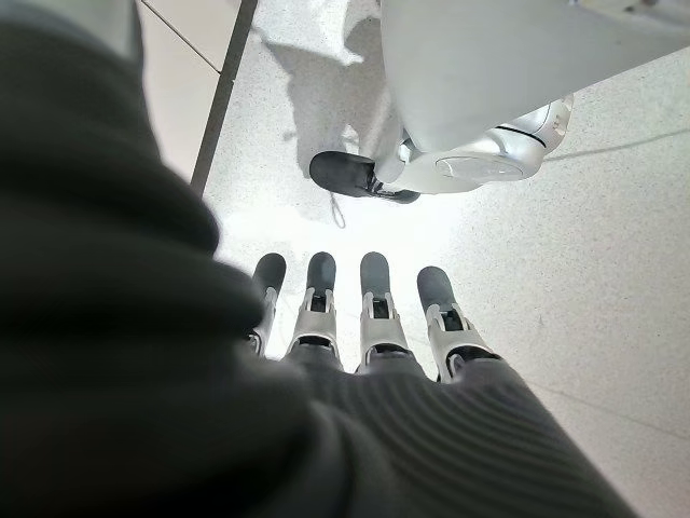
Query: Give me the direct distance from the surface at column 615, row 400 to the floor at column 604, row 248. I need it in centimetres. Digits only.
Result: 27.5
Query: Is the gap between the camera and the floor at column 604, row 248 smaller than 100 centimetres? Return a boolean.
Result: True
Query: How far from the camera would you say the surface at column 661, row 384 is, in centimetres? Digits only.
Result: 54.7
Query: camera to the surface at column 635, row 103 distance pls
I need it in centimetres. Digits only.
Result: 46.8
